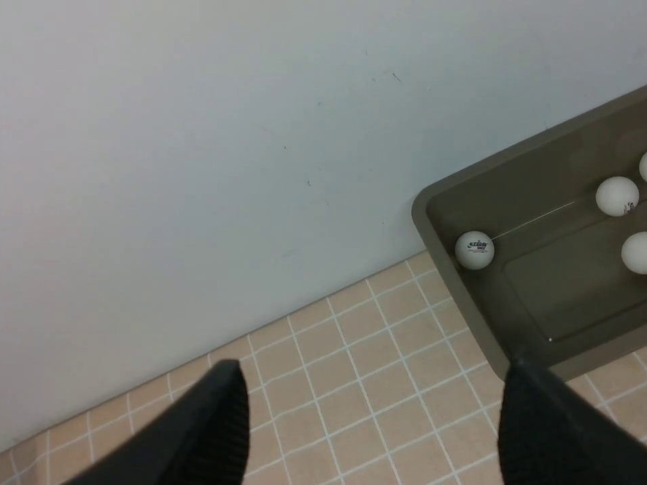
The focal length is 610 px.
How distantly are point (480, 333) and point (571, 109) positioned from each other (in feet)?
0.809

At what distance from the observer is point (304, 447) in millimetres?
584

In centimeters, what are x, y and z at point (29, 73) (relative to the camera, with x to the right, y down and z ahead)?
(-18.5, -10.6, 39.8)

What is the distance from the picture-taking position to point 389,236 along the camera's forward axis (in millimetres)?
638

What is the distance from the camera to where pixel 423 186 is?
23.47 inches

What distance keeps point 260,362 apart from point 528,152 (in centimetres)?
34.9

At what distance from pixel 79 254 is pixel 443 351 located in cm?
34.4

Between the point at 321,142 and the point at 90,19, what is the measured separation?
0.644 feet

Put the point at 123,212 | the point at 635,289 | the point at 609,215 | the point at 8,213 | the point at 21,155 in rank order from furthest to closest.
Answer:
1. the point at 609,215
2. the point at 635,289
3. the point at 123,212
4. the point at 8,213
5. the point at 21,155

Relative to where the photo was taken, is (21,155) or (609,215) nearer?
(21,155)

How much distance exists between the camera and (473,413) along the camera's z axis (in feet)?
1.806

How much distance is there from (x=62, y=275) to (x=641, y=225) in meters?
0.549

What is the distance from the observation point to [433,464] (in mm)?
537

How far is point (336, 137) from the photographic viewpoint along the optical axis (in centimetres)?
51.3

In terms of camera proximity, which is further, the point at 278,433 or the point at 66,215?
the point at 278,433

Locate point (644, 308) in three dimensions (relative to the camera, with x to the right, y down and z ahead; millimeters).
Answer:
(299, 61, 552)

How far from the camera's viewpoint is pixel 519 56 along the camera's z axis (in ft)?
1.672

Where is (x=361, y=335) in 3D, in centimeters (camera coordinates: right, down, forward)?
(4.0, 9.8, 63.1)

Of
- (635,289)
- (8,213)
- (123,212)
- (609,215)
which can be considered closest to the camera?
(8,213)

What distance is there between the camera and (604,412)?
1.688ft

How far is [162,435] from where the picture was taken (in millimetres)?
87

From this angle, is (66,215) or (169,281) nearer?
(66,215)

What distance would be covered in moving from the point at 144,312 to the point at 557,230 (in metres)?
0.426
